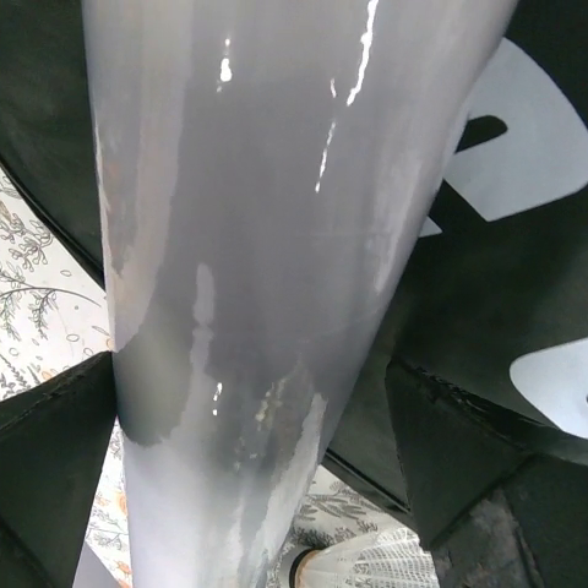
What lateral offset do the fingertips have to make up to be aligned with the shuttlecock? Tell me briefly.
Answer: That's 64 millimetres right.
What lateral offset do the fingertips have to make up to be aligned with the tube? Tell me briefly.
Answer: That's 5 millimetres right.
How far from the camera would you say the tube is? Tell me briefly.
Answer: Approximately 69 millimetres.
